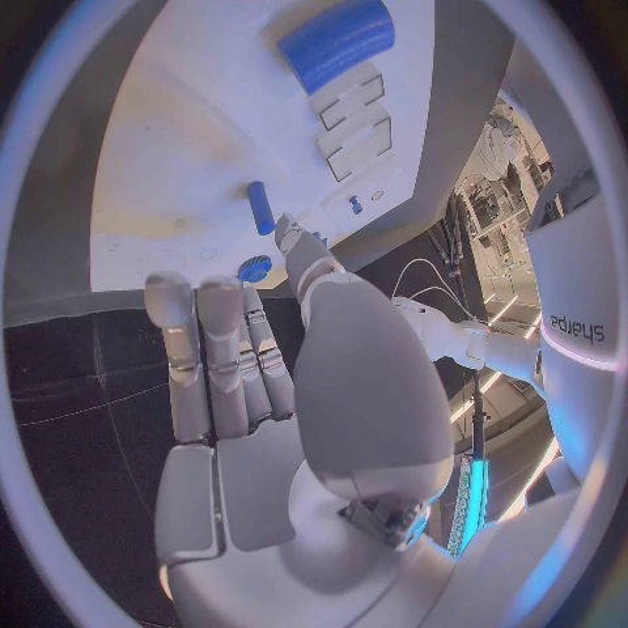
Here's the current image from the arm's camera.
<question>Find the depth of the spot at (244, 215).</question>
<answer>about 17.9 cm</answer>
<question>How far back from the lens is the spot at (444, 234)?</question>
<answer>about 65.0 cm</answer>
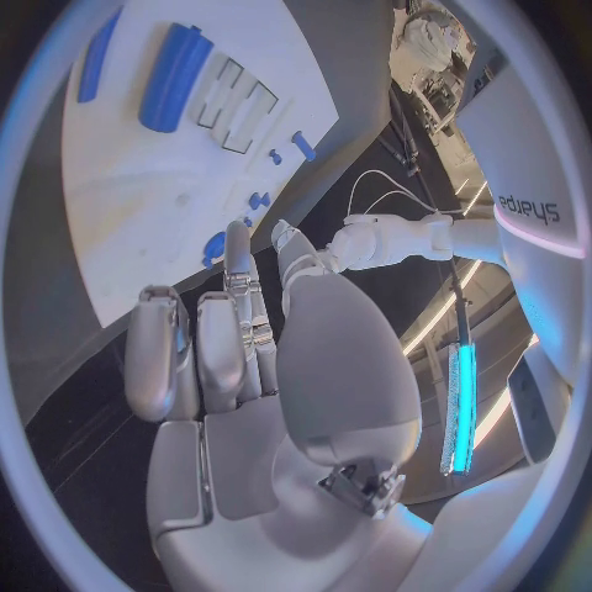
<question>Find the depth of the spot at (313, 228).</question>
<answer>about 78.8 cm</answer>
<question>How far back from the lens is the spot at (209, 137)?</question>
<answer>about 13.3 cm</answer>
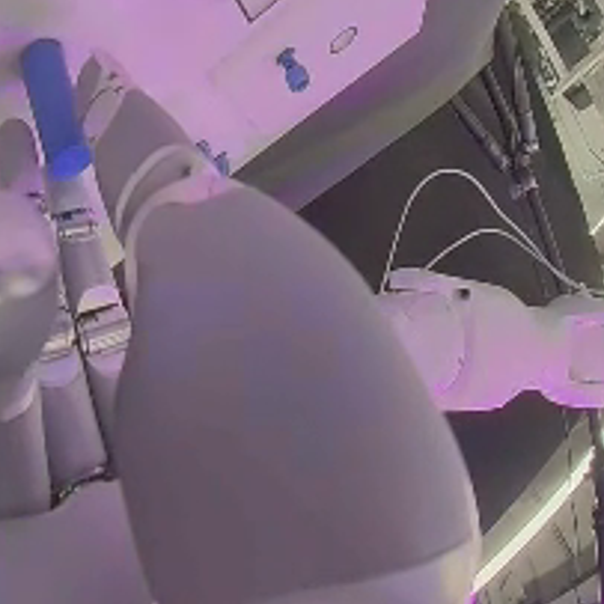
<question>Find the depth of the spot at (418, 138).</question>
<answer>about 75.9 cm</answer>
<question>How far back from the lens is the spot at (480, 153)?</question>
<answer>about 75.6 cm</answer>
